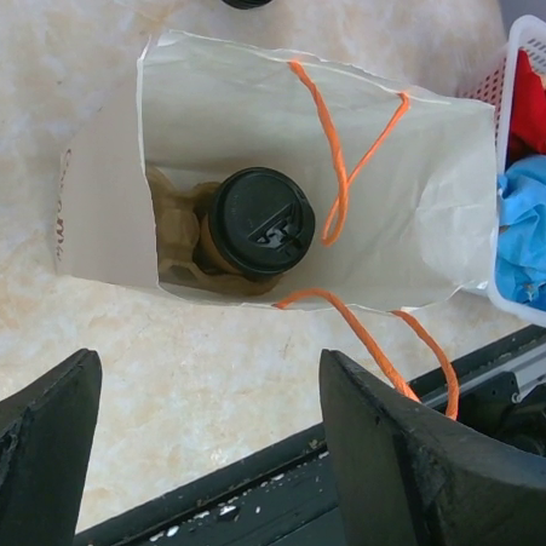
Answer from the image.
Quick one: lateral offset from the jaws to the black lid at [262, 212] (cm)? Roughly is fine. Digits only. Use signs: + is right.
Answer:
4
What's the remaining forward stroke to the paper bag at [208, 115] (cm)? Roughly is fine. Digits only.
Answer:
24
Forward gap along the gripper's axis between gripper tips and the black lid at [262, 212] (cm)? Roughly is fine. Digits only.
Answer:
23
